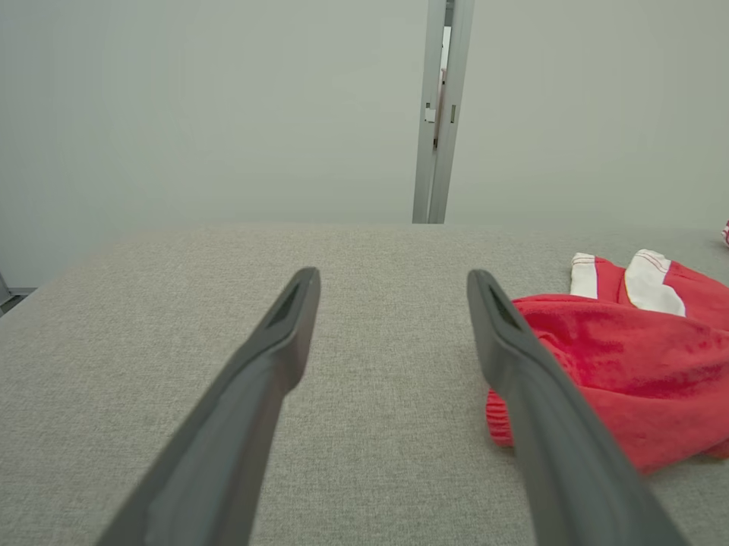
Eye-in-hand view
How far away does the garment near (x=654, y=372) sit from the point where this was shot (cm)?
The depth is 20.5 centimetres.

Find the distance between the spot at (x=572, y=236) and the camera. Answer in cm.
About 49.3 centimetres.

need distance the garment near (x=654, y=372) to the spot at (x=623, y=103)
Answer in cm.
Straight line: 76.9 centimetres.

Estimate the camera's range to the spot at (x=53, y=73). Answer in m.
Estimated at 0.689 metres.

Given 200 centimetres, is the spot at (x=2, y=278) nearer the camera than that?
Yes

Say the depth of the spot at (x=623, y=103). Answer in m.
That's 0.731 metres.

